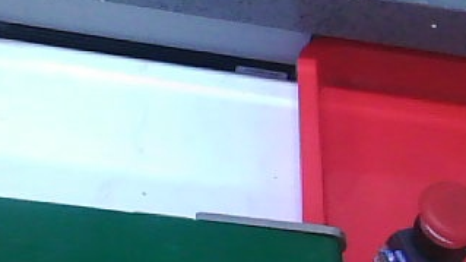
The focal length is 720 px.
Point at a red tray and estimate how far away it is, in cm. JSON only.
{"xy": [395, 120], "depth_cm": 51.4}
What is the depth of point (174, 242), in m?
0.36
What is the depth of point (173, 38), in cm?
52.2
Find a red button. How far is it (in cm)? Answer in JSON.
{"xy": [453, 211], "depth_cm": 37.6}
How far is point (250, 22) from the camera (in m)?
0.48
